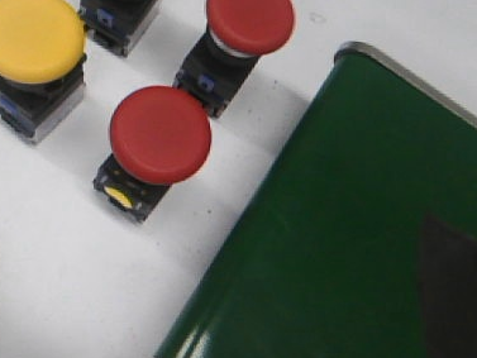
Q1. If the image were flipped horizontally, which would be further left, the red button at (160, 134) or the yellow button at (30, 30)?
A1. The red button

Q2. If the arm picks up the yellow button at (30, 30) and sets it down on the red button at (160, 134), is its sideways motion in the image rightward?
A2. Yes

